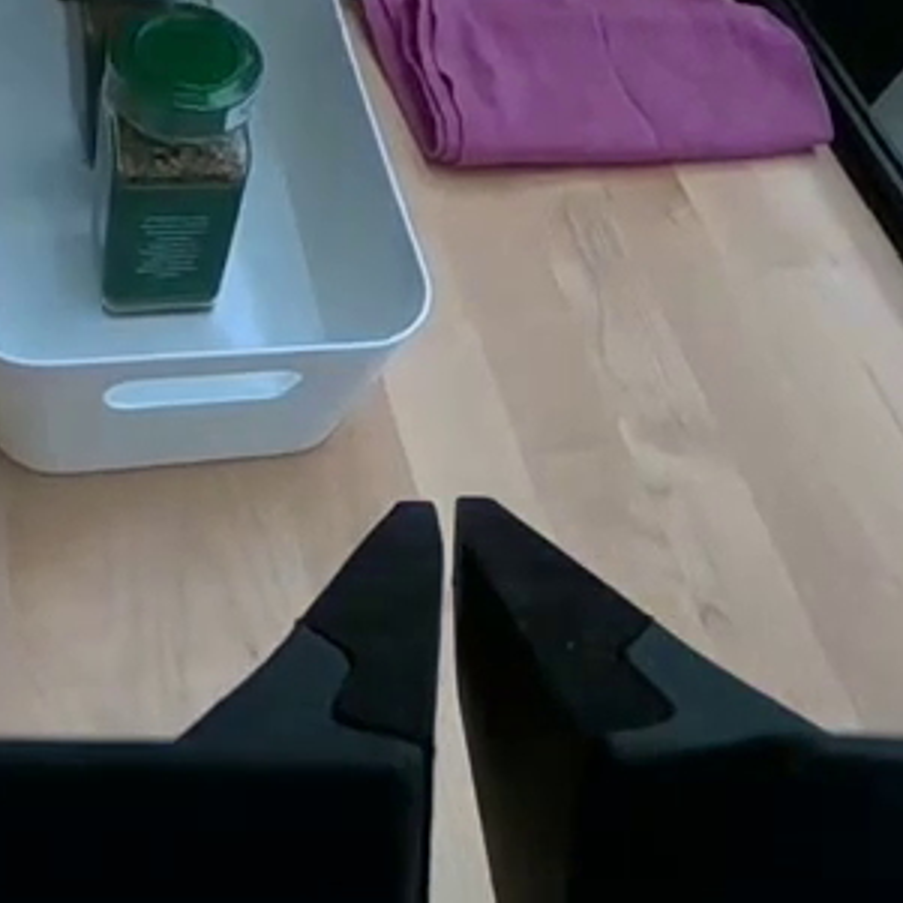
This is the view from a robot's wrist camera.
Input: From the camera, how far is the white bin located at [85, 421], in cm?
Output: 28.9 cm.
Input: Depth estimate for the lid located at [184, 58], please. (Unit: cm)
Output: 27.7 cm.
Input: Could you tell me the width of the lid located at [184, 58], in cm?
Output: 4.3 cm.
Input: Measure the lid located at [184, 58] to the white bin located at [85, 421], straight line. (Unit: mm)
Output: 109 mm.
